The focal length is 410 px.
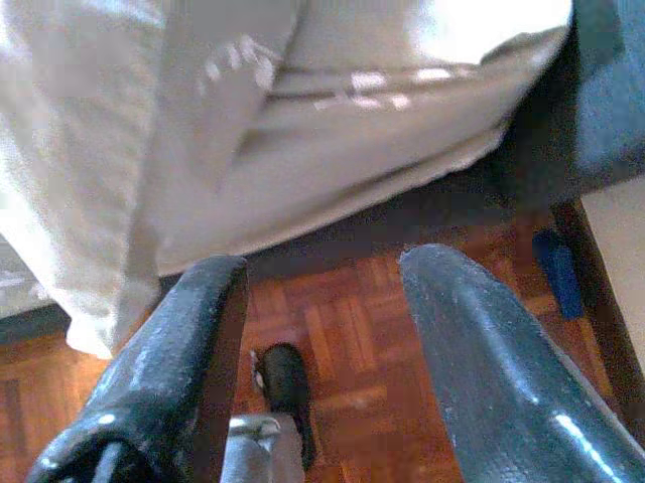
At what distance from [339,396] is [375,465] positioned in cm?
14.0

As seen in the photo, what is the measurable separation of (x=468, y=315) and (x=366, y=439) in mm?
796

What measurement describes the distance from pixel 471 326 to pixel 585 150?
282mm

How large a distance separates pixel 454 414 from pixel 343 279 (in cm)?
72.6

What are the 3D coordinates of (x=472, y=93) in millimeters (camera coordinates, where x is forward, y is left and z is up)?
(247, -89, 87)

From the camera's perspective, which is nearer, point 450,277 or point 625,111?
point 450,277

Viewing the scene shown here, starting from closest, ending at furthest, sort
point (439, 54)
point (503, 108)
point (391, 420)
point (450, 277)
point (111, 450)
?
point (111, 450)
point (450, 277)
point (439, 54)
point (503, 108)
point (391, 420)

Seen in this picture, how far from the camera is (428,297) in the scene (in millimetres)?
88

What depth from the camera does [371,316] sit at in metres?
0.79

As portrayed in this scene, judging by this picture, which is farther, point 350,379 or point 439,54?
point 350,379

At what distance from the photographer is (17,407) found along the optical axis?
82.5cm

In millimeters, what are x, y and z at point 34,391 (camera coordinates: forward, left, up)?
(822, 589, -315)

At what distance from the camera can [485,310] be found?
6.6 cm

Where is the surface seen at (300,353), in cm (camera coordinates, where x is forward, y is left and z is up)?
(80.0, 4.7, -23.0)

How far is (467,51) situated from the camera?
232 millimetres

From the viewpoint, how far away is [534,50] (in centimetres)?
24.7

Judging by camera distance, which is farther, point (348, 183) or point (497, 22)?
point (348, 183)

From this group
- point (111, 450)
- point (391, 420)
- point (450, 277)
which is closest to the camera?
point (111, 450)

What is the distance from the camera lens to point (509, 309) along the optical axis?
6.6 centimetres

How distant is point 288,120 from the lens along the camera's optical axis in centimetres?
22.6

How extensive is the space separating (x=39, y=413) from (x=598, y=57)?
1043 millimetres

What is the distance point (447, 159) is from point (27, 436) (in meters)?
0.97

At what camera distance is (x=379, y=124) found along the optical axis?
24.5cm
